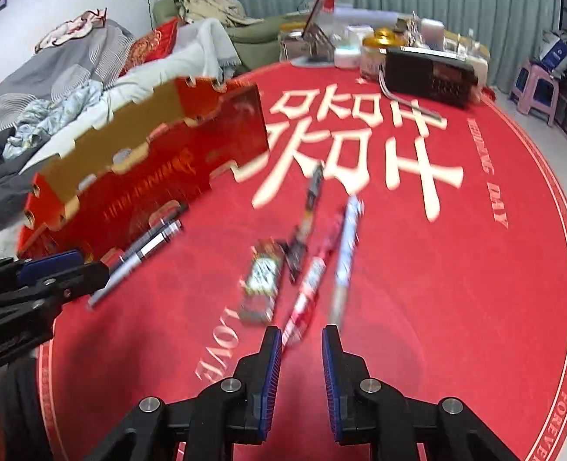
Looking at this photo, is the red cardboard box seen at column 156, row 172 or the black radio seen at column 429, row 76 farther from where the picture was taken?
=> the black radio
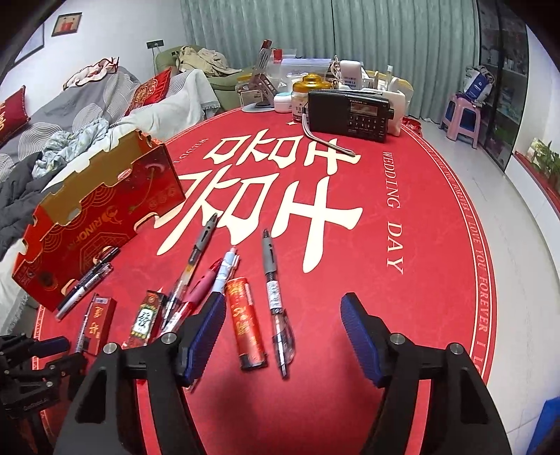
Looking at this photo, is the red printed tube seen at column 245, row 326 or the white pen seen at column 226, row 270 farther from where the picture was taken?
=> the white pen
